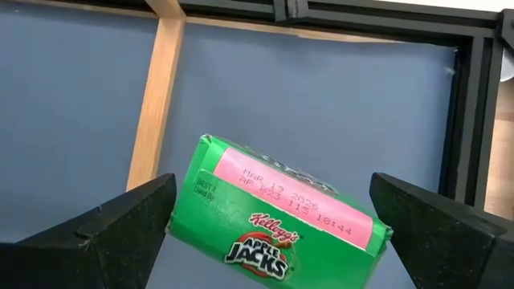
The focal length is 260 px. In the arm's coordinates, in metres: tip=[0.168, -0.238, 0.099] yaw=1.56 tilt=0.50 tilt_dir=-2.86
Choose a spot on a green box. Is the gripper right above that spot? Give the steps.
Green box: pixel (259, 215)
Where the gripper would land: (279, 187)
Gap right in the picture ~ -0.005 m
Gap up in the picture ~ -0.007 m
Picture right, in the arm's axes = (cos(yaw), sin(yaw)) = (cos(1.56), sin(1.56)) = (0.011, 1.000)
Picture up, in the arm's axes = (-sin(yaw), cos(yaw)) = (-1.000, 0.011)
Move = gap right * picture right + gap up * picture up = -0.005 * (0.011, 1.000) + (-0.007) * (-1.000, 0.011) = (0.007, -0.005) m
Target = tip + move = (0.168, -0.238) + (0.007, -0.005) = (0.175, -0.243) m
Distance to move = sqrt(0.007**2 + (-0.005)**2) = 0.009 m
Lined up (within 0.02 m)? 0.009 < 0.02, so yes
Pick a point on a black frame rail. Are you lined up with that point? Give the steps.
Black frame rail: pixel (475, 31)
Where the gripper would land: (279, 187)
Gap right in the picture ~ 0.138 m
Gap up in the picture ~ 0.109 m
Picture right, in the arm's axes = (cos(yaw), sin(yaw)) = (cos(1.56), sin(1.56)) = (0.011, 1.000)
Picture up, in the arm's axes = (-sin(yaw), cos(yaw)) = (-1.000, 0.011)
Move = gap right * picture right + gap up * picture up = 0.138 * (0.011, 1.000) + 0.109 * (-1.000, 0.011) = (-0.107, 0.139) m
Target = tip + move = (0.168, -0.238) + (-0.107, 0.139) = (0.061, -0.099) m
Distance to move = sqrt((-0.107)**2 + 0.139**2) = 0.175 m
Lined up (within 0.02 m)? 0.175 >= 0.02, so no
